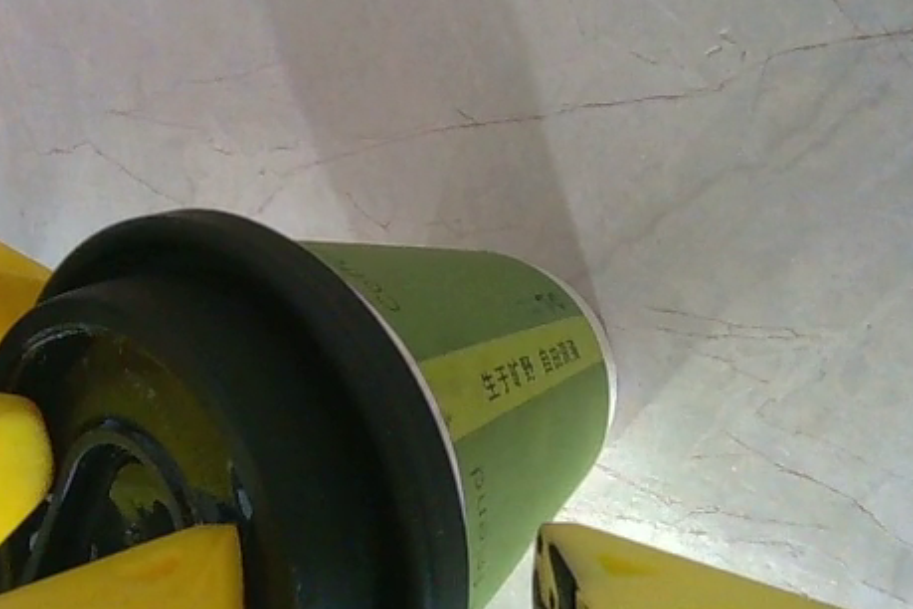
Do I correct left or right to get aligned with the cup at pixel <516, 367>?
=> right
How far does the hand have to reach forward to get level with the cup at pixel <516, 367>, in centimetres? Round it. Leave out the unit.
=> 4
